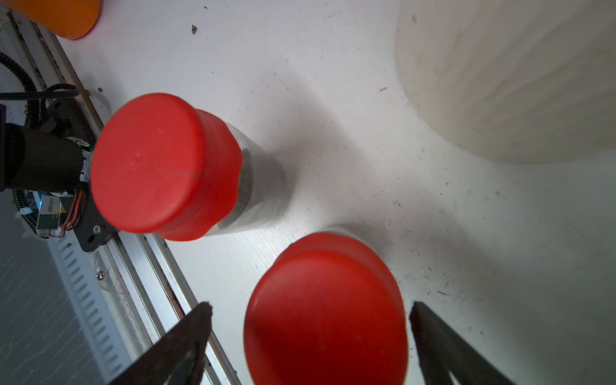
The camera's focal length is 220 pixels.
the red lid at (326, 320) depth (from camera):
0.082 m
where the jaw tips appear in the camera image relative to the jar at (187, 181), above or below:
below
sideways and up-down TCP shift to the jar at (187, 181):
left: 0.055 m, up: 0.048 m
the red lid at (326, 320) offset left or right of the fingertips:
right: 0.006 m
